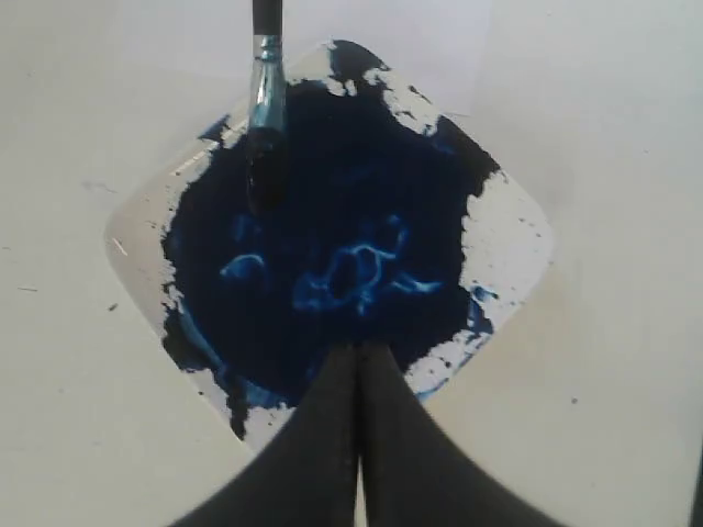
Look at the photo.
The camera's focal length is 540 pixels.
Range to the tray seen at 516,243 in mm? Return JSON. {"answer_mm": 348}
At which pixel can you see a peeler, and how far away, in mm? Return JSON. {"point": null, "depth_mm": null}
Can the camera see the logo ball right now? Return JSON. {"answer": false}
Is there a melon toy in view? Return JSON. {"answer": false}
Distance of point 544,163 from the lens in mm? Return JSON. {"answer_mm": 376}
